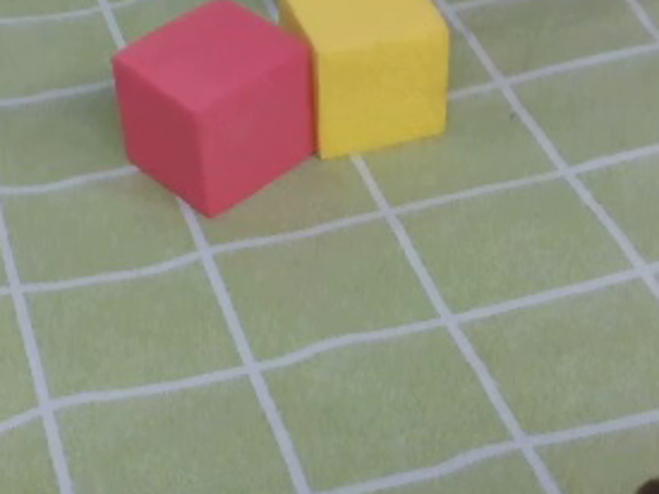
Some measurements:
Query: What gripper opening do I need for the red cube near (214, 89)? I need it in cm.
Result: 5.8 cm
